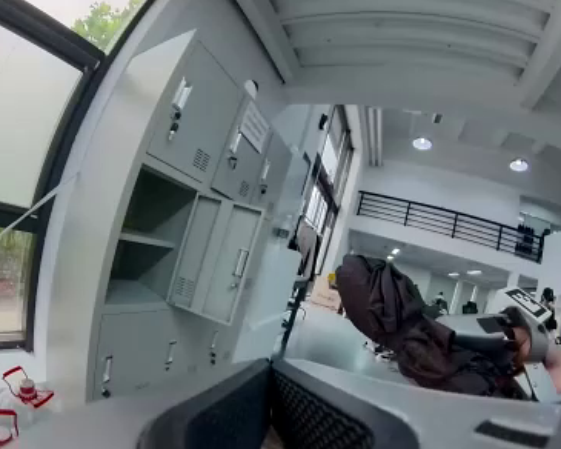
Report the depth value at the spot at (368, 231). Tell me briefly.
About 6.17 m from the camera.
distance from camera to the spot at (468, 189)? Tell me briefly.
The spot at (468, 189) sits about 5.43 m away.
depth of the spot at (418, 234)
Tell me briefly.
Estimated at 5.74 m.
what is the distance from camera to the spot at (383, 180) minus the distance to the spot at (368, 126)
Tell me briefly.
It's 0.85 m deeper.
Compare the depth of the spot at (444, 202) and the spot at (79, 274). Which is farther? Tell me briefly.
The spot at (444, 202) sits farther back.
